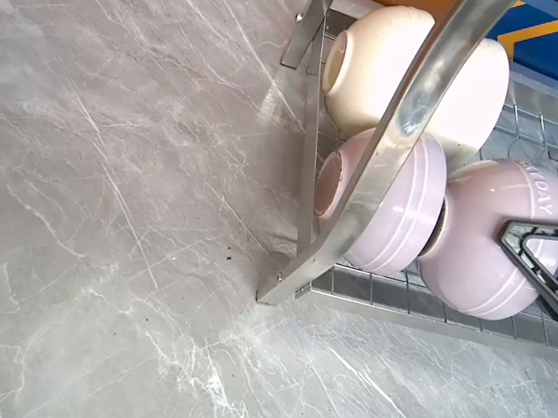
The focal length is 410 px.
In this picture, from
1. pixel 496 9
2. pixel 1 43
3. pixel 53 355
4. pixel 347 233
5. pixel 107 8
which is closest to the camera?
pixel 496 9

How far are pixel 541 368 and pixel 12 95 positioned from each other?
0.577 metres

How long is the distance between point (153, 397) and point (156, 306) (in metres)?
0.069

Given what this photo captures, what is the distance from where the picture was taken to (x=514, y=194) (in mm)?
288

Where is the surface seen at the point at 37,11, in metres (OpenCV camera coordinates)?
(-0.237, -0.178, 0.403)

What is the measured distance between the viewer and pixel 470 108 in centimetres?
37.3

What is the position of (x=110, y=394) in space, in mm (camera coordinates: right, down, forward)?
(-129, 133, 291)

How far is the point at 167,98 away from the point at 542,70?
1.885 ft

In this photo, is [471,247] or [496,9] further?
[471,247]

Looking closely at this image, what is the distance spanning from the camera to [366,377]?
37.3 centimetres

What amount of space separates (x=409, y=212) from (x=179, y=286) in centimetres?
19.1

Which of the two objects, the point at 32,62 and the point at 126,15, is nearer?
the point at 32,62

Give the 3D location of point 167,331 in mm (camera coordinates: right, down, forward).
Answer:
(-93, 96, 325)

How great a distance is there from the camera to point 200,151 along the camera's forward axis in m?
0.405

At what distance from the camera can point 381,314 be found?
1.246 feet

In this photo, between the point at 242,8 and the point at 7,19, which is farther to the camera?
the point at 242,8

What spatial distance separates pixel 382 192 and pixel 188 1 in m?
0.352

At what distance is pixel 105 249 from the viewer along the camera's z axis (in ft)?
1.097

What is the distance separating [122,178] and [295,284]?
7.10 inches

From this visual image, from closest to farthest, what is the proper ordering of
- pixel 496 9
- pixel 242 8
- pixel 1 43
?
pixel 496 9 → pixel 1 43 → pixel 242 8

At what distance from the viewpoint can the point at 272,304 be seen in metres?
0.368

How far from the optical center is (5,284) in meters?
0.296

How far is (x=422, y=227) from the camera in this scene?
0.973ft
